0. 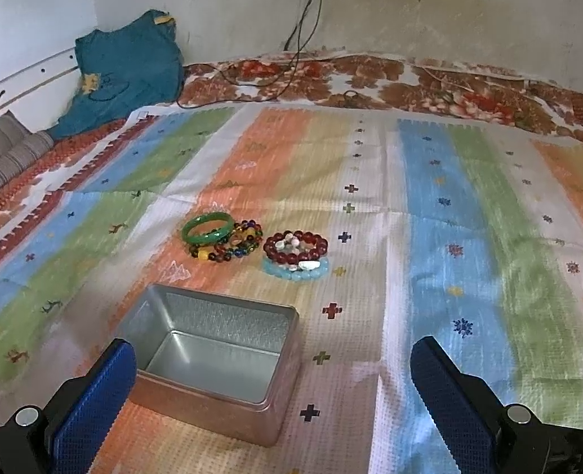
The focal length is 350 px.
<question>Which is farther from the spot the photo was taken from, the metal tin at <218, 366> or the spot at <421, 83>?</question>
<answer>The spot at <421, 83> is the more distant one.</answer>
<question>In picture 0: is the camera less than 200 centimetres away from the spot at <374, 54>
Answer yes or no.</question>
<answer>Yes.</answer>
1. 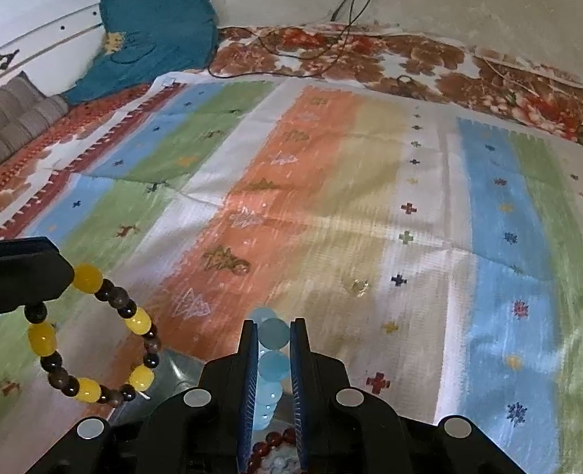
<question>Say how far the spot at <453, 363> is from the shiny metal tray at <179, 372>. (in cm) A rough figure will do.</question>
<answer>About 23 centimetres.</answer>
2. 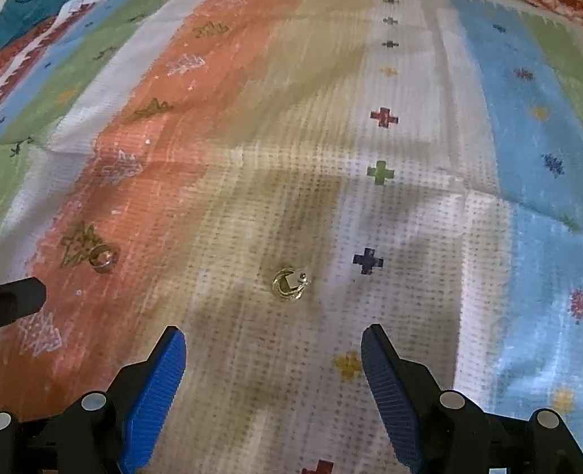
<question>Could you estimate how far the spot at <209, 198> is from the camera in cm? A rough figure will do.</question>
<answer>Roughly 22 centimetres.</answer>
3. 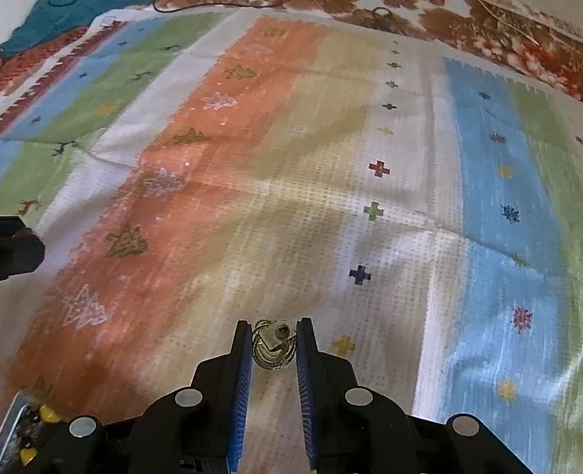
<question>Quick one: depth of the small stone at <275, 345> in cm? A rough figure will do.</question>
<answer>It's 13 centimetres away.</answer>
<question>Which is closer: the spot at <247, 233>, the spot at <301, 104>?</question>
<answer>the spot at <247, 233></answer>
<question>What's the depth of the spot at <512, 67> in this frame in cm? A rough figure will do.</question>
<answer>Roughly 50 centimetres from the viewpoint.</answer>
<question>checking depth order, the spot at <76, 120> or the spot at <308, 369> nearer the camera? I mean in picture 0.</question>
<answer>It looks like the spot at <308, 369> is nearer.</answer>
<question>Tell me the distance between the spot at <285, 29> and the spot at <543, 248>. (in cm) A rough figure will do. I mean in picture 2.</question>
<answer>Straight line: 30 centimetres.</answer>
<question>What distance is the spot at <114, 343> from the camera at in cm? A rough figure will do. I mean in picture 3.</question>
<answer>Somewhere near 22 centimetres.</answer>
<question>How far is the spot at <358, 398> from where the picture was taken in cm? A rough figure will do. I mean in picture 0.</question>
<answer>25 centimetres, roughly.</answer>
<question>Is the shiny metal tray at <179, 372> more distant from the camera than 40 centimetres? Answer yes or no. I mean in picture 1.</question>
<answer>No.</answer>
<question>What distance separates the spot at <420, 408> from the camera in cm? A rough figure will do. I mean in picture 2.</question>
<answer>It's 7 centimetres away.</answer>
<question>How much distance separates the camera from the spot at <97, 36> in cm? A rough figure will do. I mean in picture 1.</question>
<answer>Somewhere near 91 centimetres.</answer>
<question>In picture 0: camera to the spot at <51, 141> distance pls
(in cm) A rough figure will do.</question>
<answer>78 centimetres, roughly.</answer>
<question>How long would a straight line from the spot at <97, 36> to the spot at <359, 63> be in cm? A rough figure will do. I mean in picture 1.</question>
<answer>About 89 centimetres apart.</answer>
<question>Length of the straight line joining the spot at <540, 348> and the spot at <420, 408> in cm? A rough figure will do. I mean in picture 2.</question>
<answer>Around 13 centimetres, point to point.</answer>
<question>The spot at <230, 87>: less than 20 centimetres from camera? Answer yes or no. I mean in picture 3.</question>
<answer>No.</answer>
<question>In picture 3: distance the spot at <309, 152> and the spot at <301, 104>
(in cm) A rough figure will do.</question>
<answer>8 centimetres</answer>
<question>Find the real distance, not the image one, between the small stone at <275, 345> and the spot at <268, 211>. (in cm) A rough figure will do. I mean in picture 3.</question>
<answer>About 17 centimetres, straight-line.</answer>
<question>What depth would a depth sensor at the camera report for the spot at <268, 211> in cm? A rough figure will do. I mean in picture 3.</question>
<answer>29 centimetres, roughly.</answer>
